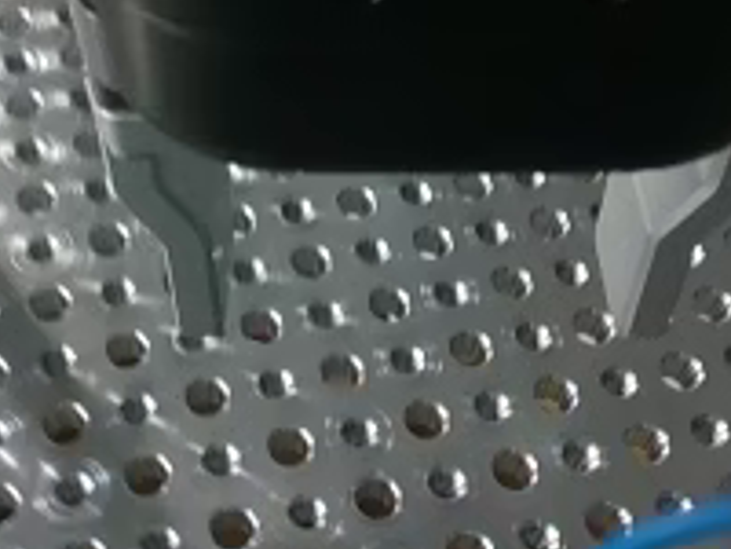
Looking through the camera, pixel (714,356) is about 24 centimeters away.
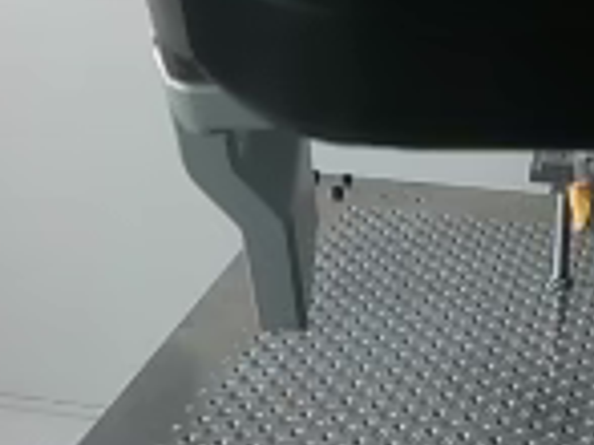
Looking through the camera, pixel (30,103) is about 175 centimeters away.
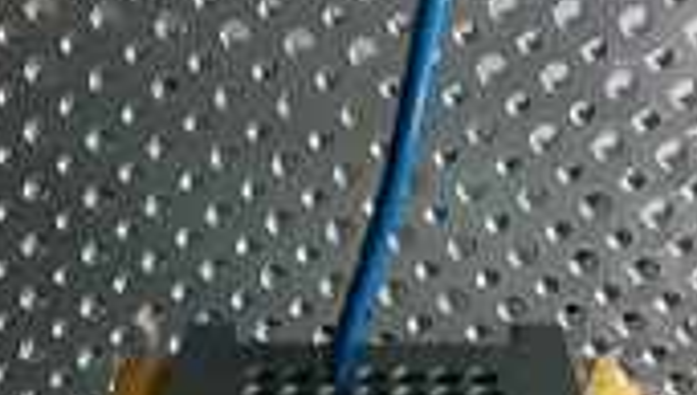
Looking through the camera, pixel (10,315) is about 42 centimeters away.
